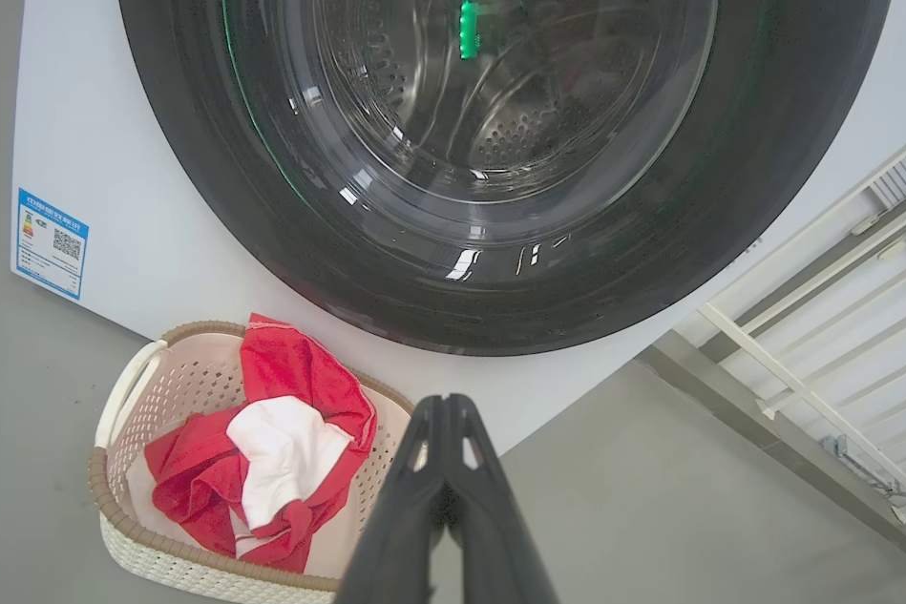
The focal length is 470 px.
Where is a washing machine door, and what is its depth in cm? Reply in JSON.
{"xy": [215, 143], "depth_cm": 33.5}
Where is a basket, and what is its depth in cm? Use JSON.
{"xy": [196, 575], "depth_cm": 32.4}
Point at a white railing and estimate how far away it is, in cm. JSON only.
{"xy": [883, 314], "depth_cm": 128.4}
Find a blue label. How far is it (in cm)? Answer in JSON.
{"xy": [51, 243], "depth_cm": 43.9}
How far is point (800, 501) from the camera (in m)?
1.354
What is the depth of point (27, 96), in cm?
35.3
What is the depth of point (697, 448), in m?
1.211
